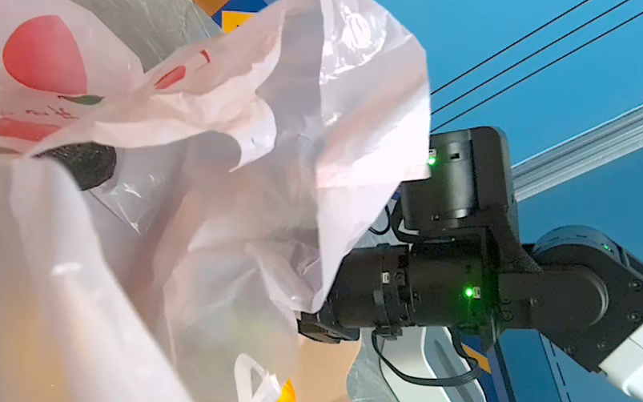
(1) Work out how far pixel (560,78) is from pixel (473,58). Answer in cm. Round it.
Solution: 15 cm
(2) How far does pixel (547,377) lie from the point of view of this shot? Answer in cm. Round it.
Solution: 88 cm
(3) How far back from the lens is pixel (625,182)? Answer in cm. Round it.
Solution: 96 cm
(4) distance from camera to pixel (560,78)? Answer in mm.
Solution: 892 mm
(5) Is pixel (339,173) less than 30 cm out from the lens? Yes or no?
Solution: yes
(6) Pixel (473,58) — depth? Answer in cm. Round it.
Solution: 84 cm
